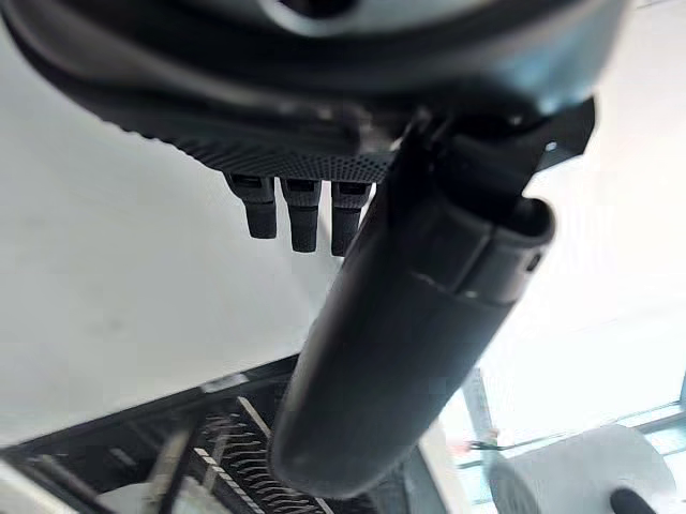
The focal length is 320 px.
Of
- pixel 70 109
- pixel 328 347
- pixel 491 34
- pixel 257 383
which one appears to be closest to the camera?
pixel 491 34

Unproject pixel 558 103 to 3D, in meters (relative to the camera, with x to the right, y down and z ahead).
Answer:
(0.029, -0.024, 0.047)

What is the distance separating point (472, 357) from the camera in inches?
2.24

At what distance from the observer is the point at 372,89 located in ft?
0.149

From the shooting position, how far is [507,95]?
45 mm

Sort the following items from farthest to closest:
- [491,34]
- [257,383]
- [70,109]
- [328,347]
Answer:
[257,383] > [70,109] > [328,347] > [491,34]

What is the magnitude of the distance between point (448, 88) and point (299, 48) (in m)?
0.021

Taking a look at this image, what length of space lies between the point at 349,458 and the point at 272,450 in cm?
2.4

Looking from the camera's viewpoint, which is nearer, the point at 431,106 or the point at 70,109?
the point at 431,106

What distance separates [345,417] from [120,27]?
0.235ft

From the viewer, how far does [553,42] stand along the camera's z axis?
0.040 m

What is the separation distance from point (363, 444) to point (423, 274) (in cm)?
4.2

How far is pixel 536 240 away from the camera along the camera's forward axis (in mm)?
47

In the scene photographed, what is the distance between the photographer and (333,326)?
6.2 centimetres

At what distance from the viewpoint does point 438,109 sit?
0.049m

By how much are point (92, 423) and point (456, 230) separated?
575mm

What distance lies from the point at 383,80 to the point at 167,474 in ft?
1.682

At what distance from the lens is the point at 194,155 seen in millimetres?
73

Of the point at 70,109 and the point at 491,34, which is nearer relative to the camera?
the point at 491,34

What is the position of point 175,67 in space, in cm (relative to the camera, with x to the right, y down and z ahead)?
(-2.5, -2.7, 4.5)

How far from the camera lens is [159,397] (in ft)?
1.357

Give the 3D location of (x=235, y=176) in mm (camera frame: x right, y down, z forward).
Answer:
(-39, -30, 104)
